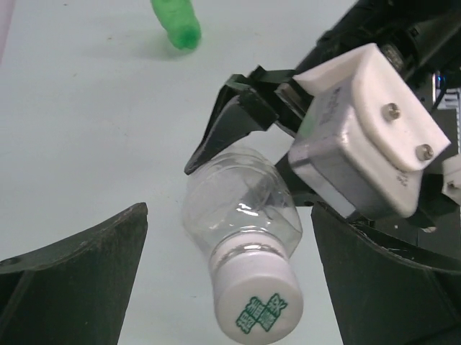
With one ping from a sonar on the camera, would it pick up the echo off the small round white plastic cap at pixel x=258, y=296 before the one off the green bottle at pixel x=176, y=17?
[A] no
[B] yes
[B]

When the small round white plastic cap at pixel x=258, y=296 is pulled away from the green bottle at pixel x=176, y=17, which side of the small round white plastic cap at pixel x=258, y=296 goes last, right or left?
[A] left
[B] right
[A]

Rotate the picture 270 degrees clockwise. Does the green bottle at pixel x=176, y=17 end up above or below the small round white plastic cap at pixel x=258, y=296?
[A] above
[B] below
[B]

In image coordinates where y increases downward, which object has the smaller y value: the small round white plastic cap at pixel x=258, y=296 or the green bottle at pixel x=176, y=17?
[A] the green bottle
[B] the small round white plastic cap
[A]

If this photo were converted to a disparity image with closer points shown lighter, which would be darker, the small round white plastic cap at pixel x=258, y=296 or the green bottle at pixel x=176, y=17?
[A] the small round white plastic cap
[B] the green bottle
[B]

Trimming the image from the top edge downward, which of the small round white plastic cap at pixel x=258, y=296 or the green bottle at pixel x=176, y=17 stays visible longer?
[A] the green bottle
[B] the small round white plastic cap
[B]

